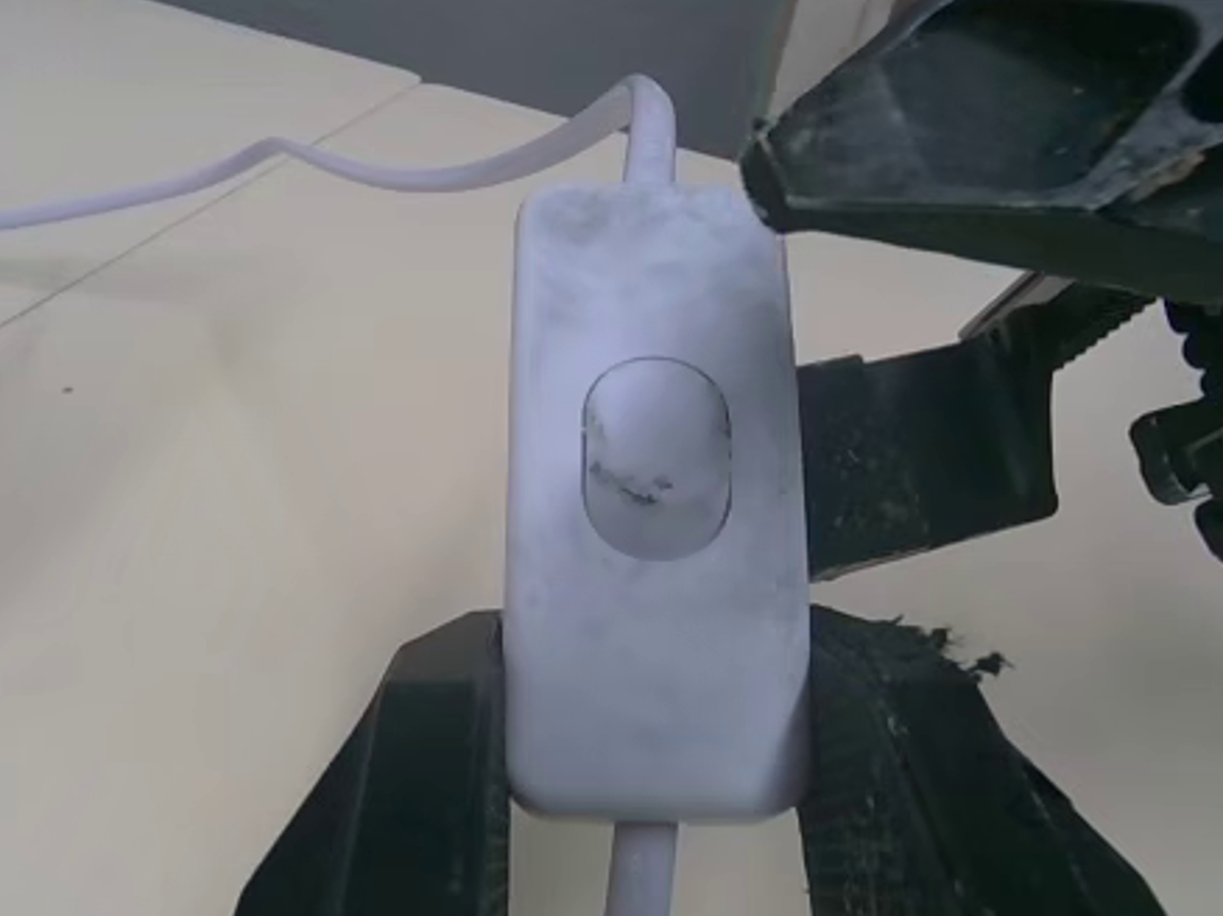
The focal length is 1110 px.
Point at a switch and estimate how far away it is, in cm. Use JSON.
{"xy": [657, 526], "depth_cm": 8.9}
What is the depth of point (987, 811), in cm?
6.7
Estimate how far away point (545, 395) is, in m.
0.093
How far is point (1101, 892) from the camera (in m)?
0.065
